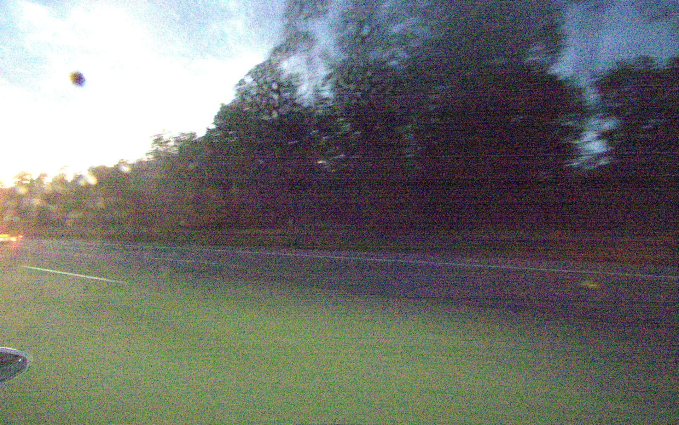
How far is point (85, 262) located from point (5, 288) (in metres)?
5.32

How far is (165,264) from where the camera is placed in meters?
12.4

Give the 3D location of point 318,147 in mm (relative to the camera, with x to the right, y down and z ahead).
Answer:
(-2182, -7163, 36089)

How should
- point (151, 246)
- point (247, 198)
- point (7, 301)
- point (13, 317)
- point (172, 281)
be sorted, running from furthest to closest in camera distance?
point (247, 198) → point (151, 246) → point (172, 281) → point (7, 301) → point (13, 317)

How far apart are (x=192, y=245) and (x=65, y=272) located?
38.9 ft

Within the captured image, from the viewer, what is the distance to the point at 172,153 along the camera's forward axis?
55715mm

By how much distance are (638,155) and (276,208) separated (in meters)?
61.4

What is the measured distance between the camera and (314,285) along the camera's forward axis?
26.9ft

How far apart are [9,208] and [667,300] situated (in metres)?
34.8

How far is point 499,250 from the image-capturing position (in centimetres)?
1542

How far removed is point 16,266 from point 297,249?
11257 millimetres

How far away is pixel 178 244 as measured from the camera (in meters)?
23.1

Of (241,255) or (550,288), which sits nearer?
(550,288)

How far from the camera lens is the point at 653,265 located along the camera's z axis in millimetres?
11592

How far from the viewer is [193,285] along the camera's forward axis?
27.1 ft

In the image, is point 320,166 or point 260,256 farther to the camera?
point 320,166

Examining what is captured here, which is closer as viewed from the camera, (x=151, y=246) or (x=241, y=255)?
(x=241, y=255)

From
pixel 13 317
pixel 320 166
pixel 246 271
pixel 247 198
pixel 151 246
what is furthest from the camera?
pixel 247 198

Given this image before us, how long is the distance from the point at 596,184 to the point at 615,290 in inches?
2387

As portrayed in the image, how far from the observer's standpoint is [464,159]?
32.7 meters

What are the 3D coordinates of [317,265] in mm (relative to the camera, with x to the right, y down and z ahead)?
(-766, 1529, 11859)

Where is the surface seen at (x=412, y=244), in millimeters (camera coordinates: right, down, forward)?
(3939, 1312, 18743)

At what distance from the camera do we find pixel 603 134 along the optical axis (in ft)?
175
